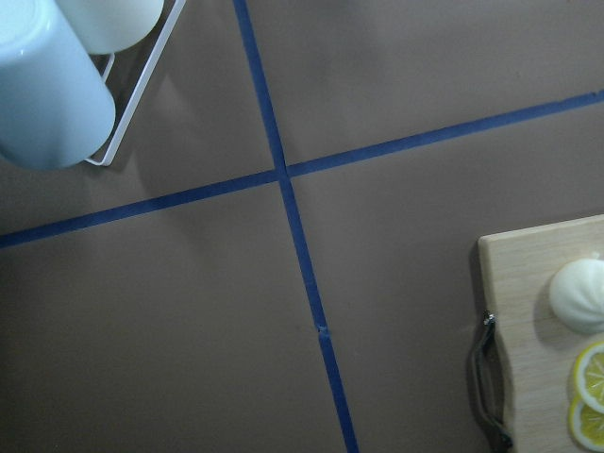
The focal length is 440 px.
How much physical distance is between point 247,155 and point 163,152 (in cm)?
6.7

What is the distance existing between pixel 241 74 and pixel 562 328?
13.04 inches

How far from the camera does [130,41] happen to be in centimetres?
26.0

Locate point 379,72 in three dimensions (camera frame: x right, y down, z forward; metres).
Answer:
(0.062, -0.126, 0.353)

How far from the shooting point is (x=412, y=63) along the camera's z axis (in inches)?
13.91

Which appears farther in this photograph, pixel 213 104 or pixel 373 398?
pixel 373 398

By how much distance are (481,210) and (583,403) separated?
0.590 ft

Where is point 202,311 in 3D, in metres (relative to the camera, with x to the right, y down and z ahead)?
(-0.082, 0.068, 0.361)

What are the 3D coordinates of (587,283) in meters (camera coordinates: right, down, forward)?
(0.213, 0.041, 0.327)

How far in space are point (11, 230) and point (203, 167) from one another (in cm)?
16.1

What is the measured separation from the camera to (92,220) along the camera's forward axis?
0.352 meters

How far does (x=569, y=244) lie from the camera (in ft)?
1.157

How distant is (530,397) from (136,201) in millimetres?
361

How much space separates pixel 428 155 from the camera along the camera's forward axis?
359mm

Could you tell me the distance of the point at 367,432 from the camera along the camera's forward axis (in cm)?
37.4

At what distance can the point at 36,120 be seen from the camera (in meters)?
0.223

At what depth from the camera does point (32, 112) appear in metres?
0.218

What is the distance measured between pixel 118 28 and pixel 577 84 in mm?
349

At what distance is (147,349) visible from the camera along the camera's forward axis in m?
0.361
